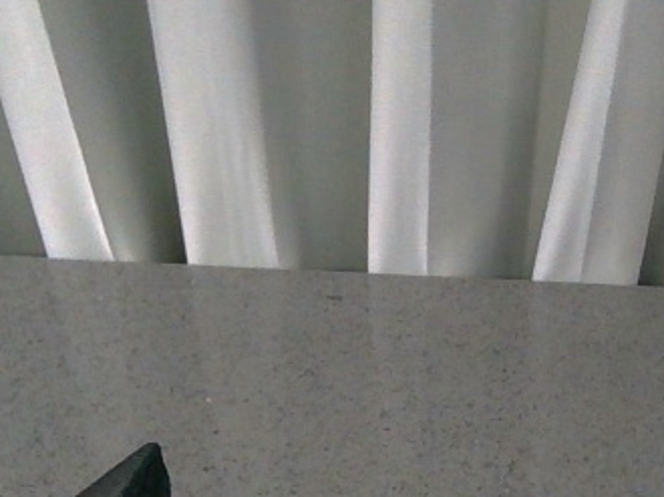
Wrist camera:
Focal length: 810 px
depth from camera for the spot at pixel (457,254)

That's 64.0 cm.

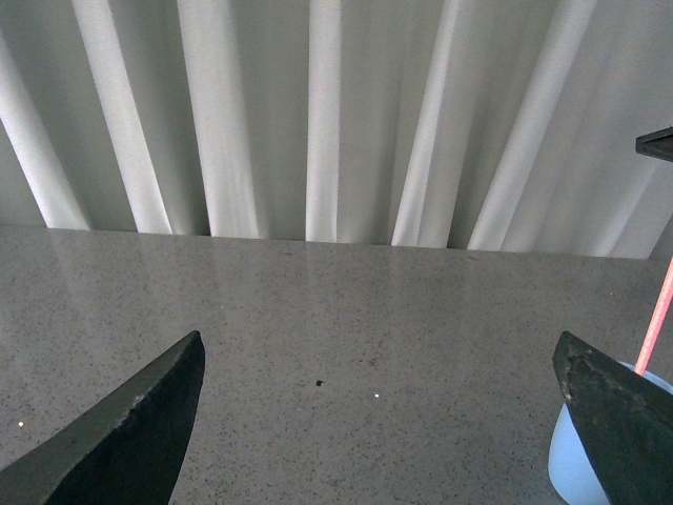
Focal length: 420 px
depth from camera for the spot at pixel (434,225)

That's 62.7 cm.

